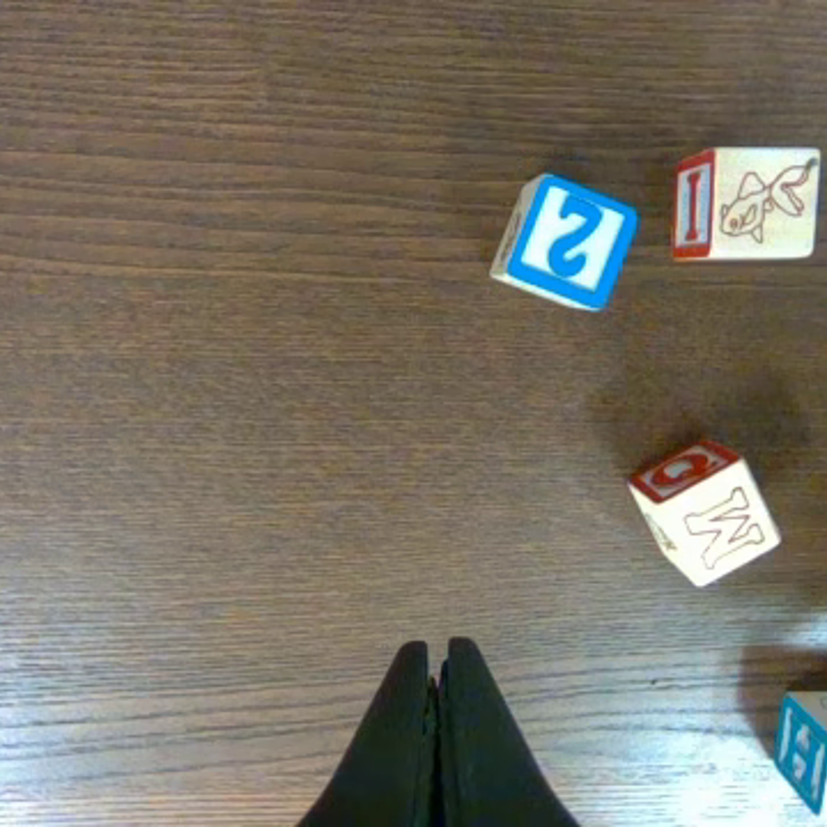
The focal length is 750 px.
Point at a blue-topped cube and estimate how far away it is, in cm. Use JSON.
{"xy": [573, 228], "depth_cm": 20.4}
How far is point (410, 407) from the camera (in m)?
0.24
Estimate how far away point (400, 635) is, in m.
0.25
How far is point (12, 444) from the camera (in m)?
0.23
